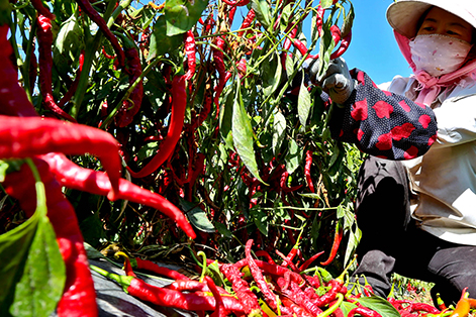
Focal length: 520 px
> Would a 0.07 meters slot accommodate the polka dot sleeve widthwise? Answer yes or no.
No.
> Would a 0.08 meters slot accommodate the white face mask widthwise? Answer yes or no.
No.
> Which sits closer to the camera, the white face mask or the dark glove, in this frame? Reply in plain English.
Between the dark glove and the white face mask, the nearer to the camera turns out to be the dark glove.
